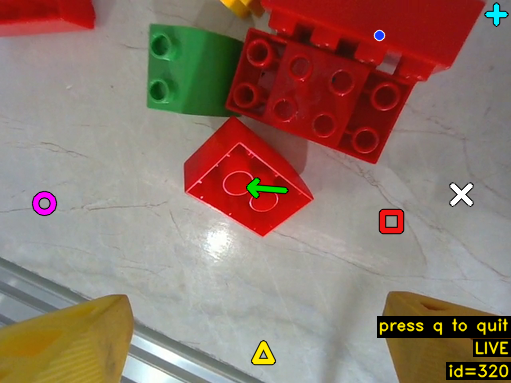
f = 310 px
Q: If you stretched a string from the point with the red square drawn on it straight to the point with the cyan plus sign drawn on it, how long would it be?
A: around 9 cm
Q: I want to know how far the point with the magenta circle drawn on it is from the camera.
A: around 19 cm
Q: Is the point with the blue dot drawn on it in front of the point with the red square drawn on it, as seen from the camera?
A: yes
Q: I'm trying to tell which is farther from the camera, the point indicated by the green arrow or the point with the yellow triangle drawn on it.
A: the point with the yellow triangle drawn on it
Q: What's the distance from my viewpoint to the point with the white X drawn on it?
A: around 13 cm
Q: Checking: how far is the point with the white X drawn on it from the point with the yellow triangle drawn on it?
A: around 13 cm
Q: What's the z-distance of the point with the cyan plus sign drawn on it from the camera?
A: around 11 cm
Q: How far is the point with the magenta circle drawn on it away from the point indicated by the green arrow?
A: around 14 cm
